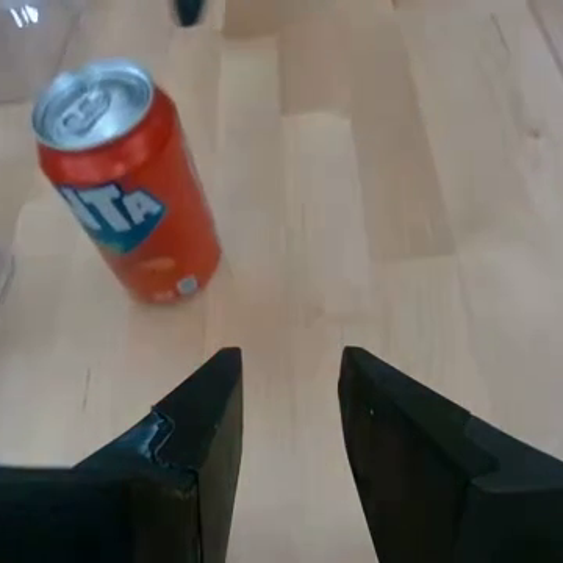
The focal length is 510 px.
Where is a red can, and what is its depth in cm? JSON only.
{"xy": [111, 146], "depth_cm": 19.9}
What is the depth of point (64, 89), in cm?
21.6
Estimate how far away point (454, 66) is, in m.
0.354
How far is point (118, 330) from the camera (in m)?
0.292
